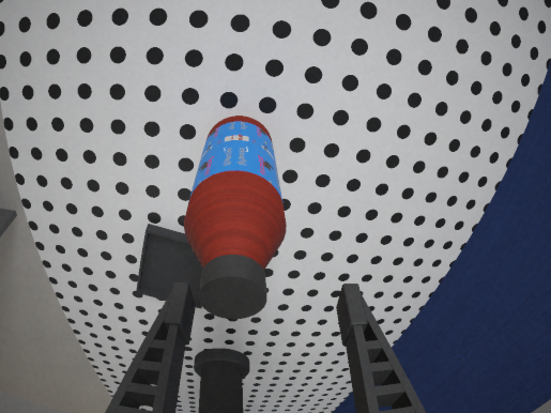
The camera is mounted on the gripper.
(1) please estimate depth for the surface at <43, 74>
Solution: 20.5cm
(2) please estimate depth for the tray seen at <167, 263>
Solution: 33.1cm
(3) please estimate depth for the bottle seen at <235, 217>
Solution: 14.8cm
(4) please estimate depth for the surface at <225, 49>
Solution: 21.7cm
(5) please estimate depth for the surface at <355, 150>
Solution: 27.4cm
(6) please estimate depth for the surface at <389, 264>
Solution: 36.4cm
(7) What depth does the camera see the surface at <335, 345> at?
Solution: 46.1cm
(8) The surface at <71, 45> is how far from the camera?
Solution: 19.6cm
